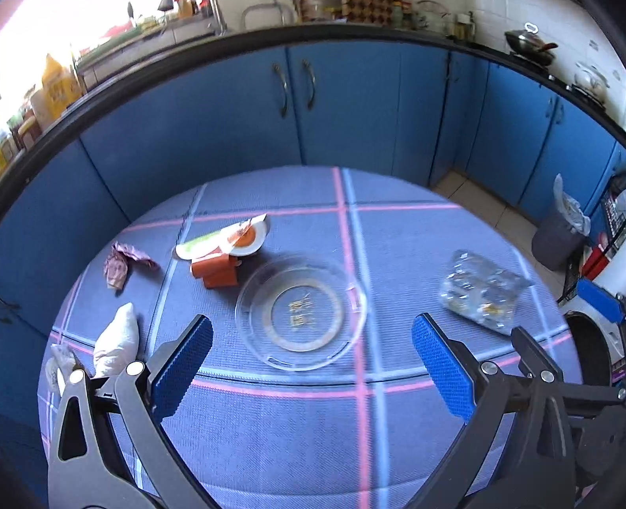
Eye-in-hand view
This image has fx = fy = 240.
Relative to the camera, pixel [395, 95] sits at a depth of 0.565 m.
Relative to the camera, pixel [346, 160] is deeper than pixel [175, 358] by 0.541 m.
Between pixel [208, 270] and pixel [395, 95], the distance is 0.692 m.
The vector from pixel [346, 160] to pixel [428, 294] has a length of 0.527 m.
Pixel [428, 294] sits 0.169 m from the camera.
Of the two, pixel [357, 127] and pixel [208, 270], the one nearest the camera is pixel [208, 270].
Relative to the camera, pixel [227, 174] sits at a depth of 0.418 m.
